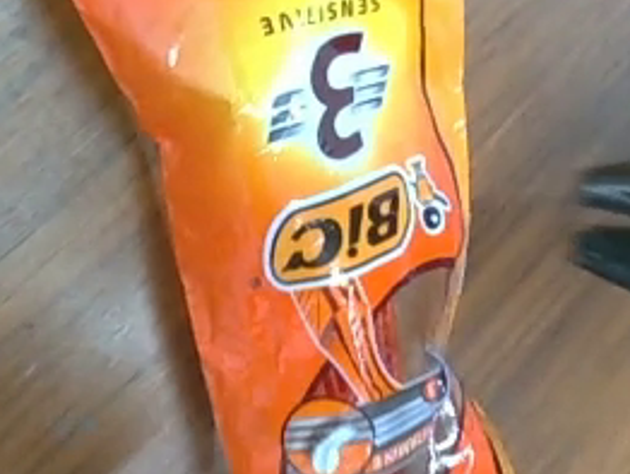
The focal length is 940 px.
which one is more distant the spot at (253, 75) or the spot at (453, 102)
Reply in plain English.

Looks like the spot at (453, 102).

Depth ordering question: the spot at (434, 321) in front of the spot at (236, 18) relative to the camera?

No.

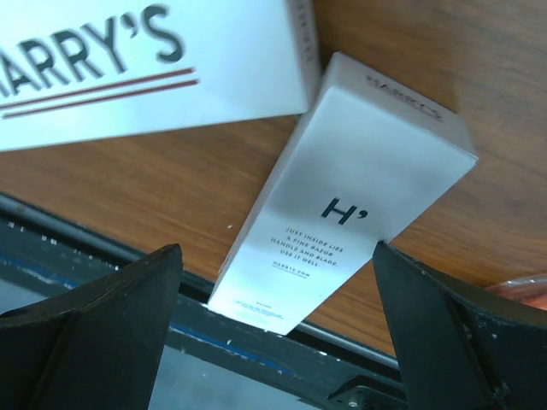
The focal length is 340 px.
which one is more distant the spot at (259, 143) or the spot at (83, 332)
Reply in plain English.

Looks like the spot at (259, 143).

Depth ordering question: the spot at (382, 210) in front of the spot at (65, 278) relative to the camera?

Yes.

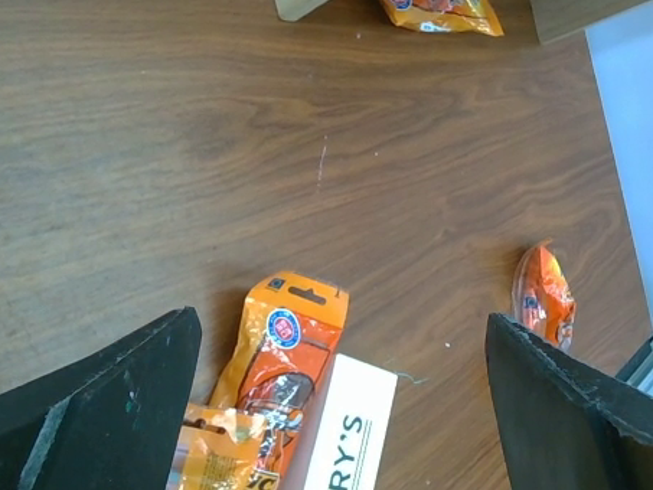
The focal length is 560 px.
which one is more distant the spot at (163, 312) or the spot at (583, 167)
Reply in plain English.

Looks like the spot at (583, 167).

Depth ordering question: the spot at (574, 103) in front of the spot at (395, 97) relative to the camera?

No.

